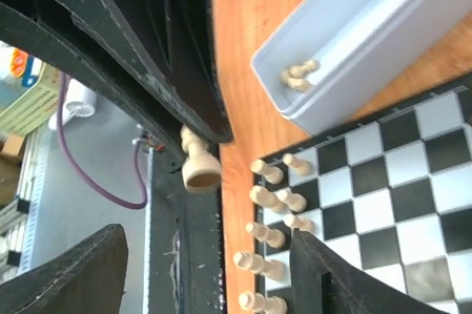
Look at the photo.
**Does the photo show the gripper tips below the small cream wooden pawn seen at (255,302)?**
no

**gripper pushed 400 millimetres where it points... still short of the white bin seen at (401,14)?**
no

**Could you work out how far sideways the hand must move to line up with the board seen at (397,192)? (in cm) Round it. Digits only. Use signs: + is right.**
+14

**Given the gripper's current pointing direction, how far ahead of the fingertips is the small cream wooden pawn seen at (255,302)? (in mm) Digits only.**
77

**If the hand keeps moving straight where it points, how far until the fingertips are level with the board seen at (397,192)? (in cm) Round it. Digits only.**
14

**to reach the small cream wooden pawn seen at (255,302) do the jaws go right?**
yes

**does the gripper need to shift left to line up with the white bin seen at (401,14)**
no

